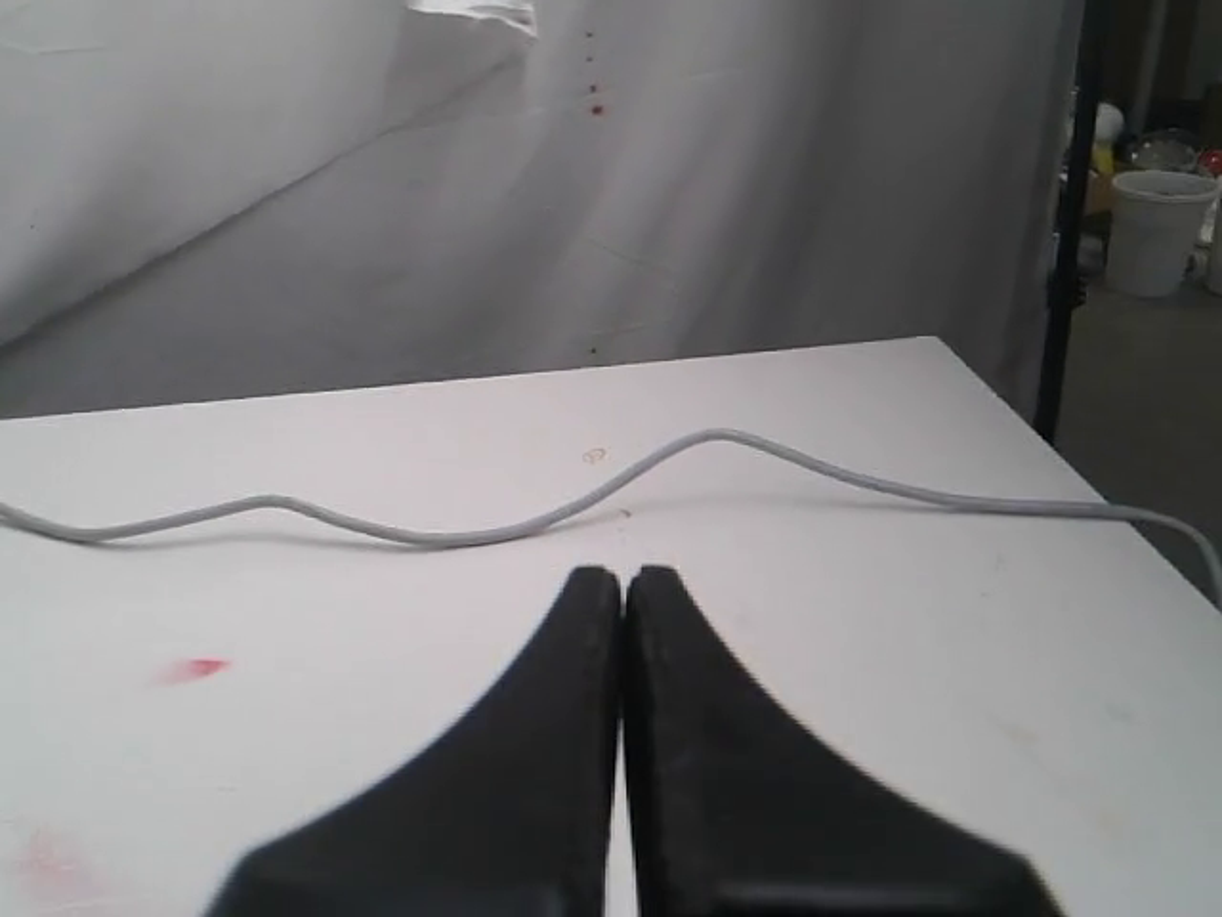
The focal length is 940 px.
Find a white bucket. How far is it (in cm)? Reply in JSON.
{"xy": [1159, 205], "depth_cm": 269.7}
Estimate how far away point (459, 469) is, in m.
0.592
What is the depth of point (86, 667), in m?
0.448
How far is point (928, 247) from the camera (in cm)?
101.6
